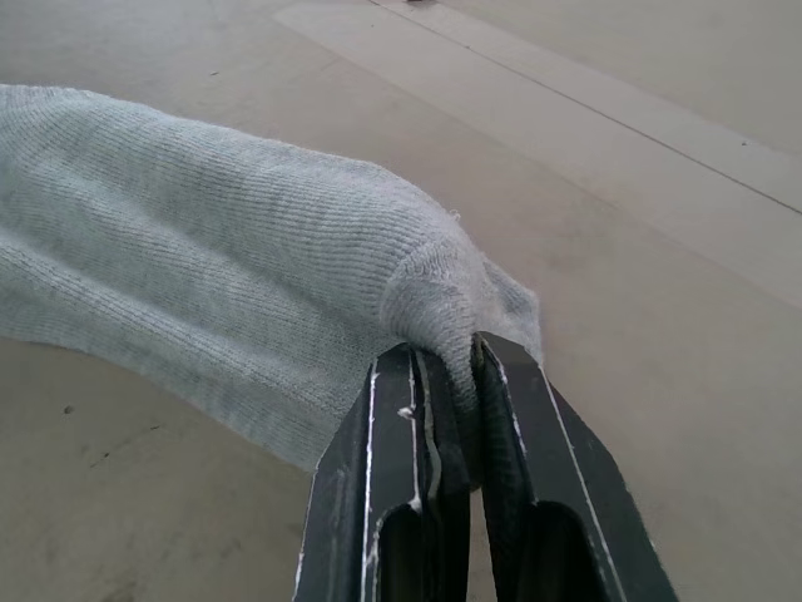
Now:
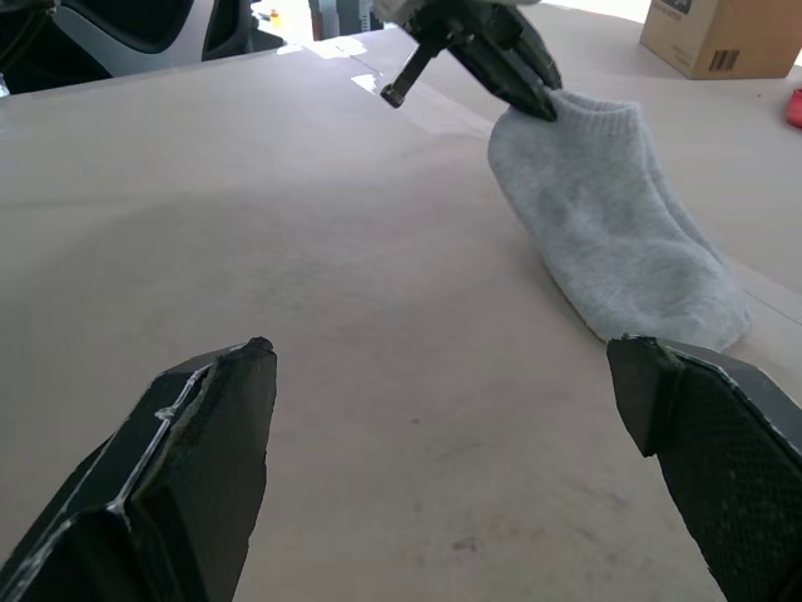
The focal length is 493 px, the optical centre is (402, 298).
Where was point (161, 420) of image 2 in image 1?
on the gripper
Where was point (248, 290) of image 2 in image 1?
out of view
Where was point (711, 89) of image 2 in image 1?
out of view
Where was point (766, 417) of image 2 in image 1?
on the gripper
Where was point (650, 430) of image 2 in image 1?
on the gripper
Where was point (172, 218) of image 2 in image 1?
out of view
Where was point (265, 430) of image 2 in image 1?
on the gripper
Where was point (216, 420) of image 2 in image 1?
on the gripper
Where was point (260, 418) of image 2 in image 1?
on the gripper
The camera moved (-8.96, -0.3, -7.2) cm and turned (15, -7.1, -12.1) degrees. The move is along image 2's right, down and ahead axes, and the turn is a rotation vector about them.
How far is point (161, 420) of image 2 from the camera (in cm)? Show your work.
Same point in image 1: it moves with the camera, so can't triangulate
Estimated depth ≈ 6.7 cm
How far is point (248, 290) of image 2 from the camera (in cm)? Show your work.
Same point in image 1: out of view, so can't triangulate
Estimated depth ≈ 27.7 cm
